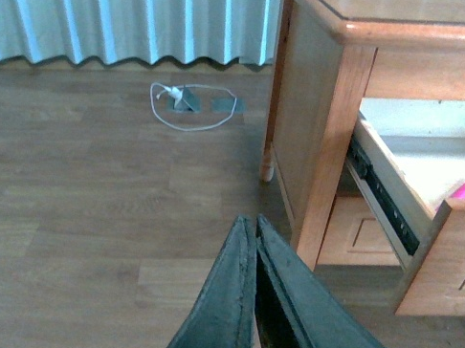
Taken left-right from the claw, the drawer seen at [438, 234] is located 17.7 cm right.
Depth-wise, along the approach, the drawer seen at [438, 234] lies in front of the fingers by 15.4 cm.
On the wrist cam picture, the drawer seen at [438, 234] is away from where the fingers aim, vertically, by 14.4 cm down.
